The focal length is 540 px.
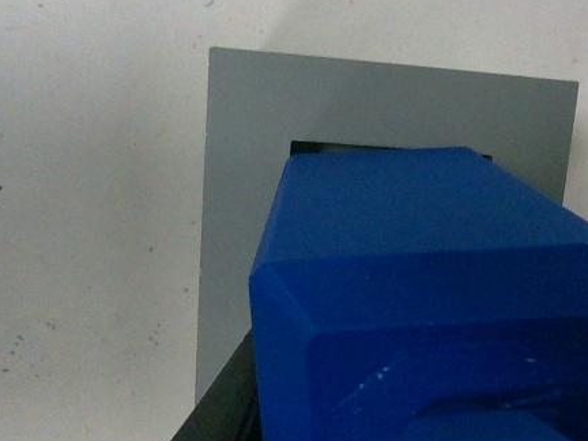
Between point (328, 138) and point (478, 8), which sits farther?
point (478, 8)

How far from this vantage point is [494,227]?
0.071 metres

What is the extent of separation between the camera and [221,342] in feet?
0.472

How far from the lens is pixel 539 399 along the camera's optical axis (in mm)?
61

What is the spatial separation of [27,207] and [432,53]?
167 mm

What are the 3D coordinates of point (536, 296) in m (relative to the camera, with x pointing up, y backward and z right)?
(-0.009, -0.060, 0.028)

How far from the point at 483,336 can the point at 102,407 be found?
0.207 metres

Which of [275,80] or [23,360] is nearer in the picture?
[275,80]

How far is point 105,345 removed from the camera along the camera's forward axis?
0.740 feet

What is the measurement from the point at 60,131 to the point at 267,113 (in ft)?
0.373

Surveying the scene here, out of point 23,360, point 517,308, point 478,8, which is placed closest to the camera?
point 517,308

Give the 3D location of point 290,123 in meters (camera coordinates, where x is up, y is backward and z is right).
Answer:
(0.024, -0.132, -0.001)

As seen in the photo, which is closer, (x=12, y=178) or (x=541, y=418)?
(x=541, y=418)

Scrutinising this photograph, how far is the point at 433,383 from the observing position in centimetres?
6.0

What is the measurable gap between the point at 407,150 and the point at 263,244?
66 millimetres

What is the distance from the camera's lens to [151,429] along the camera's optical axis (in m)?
0.233

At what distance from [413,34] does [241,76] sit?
10.0 centimetres

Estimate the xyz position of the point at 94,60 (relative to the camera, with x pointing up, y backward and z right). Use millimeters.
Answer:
(60, -207, -74)

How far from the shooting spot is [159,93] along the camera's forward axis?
20.9 cm

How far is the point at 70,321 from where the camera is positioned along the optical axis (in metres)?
0.224

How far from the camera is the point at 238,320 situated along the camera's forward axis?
0.466 feet

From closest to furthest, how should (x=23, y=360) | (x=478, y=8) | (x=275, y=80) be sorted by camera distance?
1. (x=275, y=80)
2. (x=478, y=8)
3. (x=23, y=360)

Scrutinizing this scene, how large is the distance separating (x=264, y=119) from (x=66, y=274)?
0.420 ft
